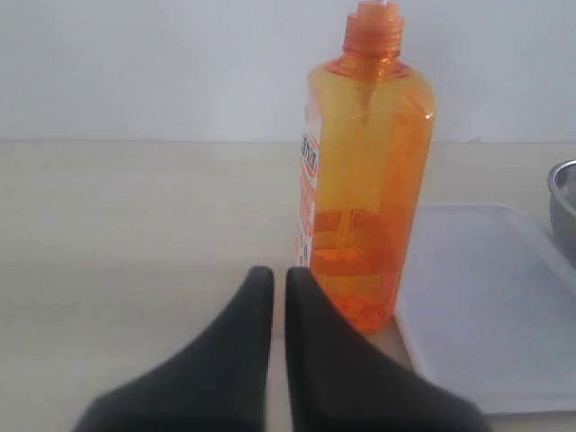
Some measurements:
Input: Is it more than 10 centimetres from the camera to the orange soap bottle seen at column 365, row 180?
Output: Yes.
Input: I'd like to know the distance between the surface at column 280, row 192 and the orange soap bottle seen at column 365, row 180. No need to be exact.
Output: About 27 centimetres.
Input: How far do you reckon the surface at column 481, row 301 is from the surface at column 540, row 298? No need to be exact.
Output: About 5 centimetres.
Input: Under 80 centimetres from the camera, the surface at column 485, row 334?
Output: Yes.
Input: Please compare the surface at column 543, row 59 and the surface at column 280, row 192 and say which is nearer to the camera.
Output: The surface at column 280, row 192.
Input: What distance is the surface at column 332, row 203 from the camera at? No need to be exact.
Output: About 29 centimetres.
